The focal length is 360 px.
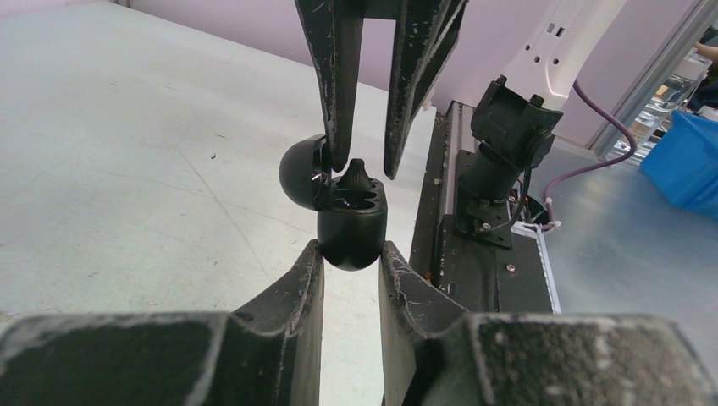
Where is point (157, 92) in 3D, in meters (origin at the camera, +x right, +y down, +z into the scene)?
(-0.289, -0.157, 0.510)

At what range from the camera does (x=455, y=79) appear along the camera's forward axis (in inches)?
28.35

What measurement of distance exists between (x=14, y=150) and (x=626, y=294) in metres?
0.672

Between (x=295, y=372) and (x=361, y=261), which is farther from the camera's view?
(x=361, y=261)

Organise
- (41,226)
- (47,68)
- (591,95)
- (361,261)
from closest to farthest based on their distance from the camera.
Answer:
(361,261)
(41,226)
(47,68)
(591,95)

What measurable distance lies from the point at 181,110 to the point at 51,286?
11.46 inches

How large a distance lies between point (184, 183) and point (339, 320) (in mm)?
221

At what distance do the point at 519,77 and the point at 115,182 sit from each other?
427mm

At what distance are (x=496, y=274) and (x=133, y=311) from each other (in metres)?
0.332

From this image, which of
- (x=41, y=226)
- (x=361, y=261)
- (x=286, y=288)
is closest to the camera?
(x=286, y=288)

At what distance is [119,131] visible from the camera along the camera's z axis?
426mm

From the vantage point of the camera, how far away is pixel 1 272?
26.8 cm

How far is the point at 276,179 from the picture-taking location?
16.76 inches

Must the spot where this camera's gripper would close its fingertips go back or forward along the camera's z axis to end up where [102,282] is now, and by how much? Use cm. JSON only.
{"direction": "forward", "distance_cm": 13.2}

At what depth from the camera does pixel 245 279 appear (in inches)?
12.34

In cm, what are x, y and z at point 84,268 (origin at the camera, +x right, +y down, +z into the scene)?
(-22.0, 5.1, 28.5)

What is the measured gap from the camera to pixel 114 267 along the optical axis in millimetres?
293

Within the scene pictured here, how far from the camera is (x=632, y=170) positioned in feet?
2.271

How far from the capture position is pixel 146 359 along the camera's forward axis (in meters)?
0.032

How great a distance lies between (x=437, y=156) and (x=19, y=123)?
1.714ft

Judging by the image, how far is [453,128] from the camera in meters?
0.646

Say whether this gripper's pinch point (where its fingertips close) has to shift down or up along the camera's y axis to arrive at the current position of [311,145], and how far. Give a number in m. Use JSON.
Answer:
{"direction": "up", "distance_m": 0.038}

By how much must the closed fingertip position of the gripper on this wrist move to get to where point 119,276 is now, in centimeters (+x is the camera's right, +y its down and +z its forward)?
(-19.0, 4.0, 13.8)

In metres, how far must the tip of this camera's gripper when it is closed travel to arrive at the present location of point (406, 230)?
0.268

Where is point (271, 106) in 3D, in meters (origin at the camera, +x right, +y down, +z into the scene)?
(-0.139, -0.150, 0.558)

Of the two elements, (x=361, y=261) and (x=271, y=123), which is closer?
(x=361, y=261)

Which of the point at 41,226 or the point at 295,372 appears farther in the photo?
the point at 41,226
